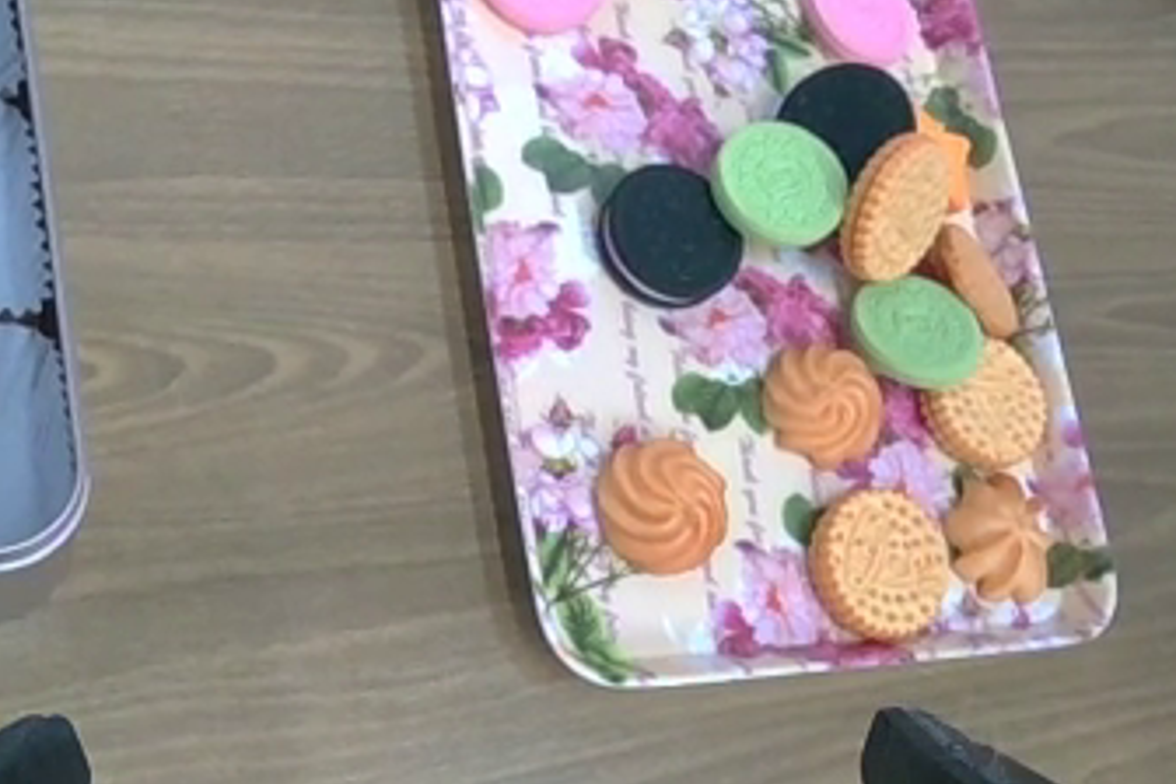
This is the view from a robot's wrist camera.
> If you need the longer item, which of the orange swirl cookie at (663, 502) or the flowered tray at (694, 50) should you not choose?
the orange swirl cookie
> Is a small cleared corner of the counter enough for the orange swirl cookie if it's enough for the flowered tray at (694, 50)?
yes
